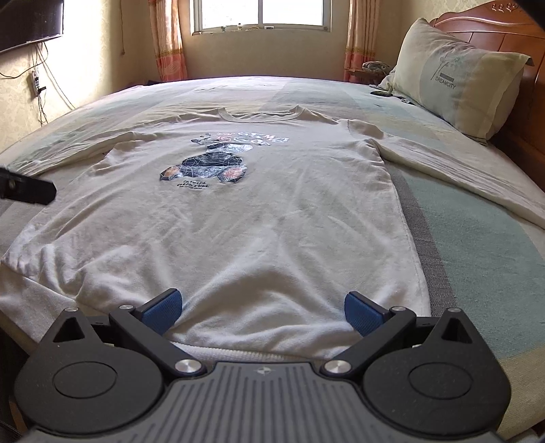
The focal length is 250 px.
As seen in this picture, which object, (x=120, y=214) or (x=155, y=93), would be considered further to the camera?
(x=155, y=93)

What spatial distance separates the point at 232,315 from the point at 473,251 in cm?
22.0

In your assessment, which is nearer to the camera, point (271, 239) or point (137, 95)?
point (271, 239)

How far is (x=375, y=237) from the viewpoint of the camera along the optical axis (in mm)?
194

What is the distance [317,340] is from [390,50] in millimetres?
2704

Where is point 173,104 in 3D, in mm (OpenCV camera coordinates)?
(-255, -365, 619)

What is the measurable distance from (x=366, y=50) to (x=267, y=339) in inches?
100.48

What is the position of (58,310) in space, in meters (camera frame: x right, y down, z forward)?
(-0.151, 0.056, 0.135)

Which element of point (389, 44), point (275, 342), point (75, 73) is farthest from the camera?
point (389, 44)

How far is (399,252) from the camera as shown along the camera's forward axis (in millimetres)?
179

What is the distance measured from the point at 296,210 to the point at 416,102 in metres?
0.979

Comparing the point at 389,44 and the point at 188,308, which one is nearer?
the point at 188,308

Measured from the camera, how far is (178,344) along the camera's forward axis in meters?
0.122

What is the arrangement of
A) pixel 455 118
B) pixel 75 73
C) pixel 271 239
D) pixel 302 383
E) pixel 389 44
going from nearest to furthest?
pixel 302 383 < pixel 271 239 < pixel 455 118 < pixel 75 73 < pixel 389 44

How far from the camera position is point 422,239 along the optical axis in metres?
0.194

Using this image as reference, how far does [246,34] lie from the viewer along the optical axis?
6.405ft

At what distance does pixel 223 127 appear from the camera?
1.370 ft

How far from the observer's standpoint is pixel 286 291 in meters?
0.154

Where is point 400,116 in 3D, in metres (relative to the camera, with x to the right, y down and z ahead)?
(0.371, -0.320, 0.562)

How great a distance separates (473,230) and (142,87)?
1946 mm

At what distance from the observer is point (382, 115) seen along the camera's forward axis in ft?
1.757

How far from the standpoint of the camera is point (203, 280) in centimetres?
16.3

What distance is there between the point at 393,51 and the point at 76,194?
2.704 m
